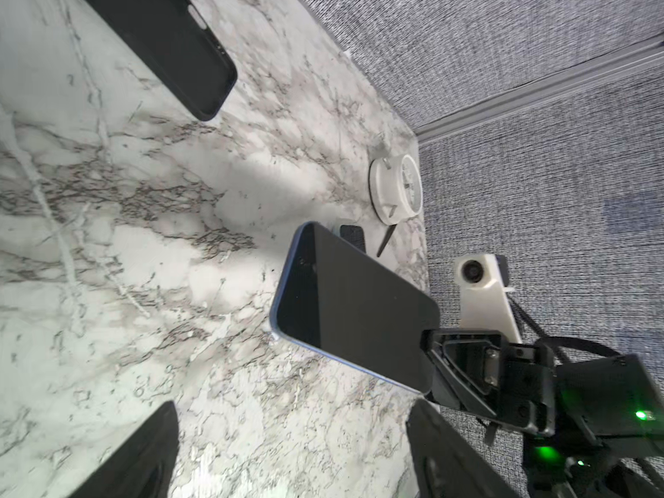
Prompt: Suppose the white clock at pixel <393, 174> were placed in the phone at pixel <347, 309>'s spot. Would it appear larger in the camera image than it does now?
Response: Yes

Prompt: In a coordinate system for this image where y increases upward, would the white clock at pixel <393, 174> get a higher y value than the phone at pixel <347, 309>?
Response: Yes

Prompt: Is the gripper's horizontal pixel coordinate smaller or larger than the white clock at pixel <393, 174>'s, when x is measured from the right edge of the camera image?
Response: Larger

Prompt: Judging by the camera image, is 'the gripper is not to the right of the white clock at pixel <393, 174>' false or true?
Response: True

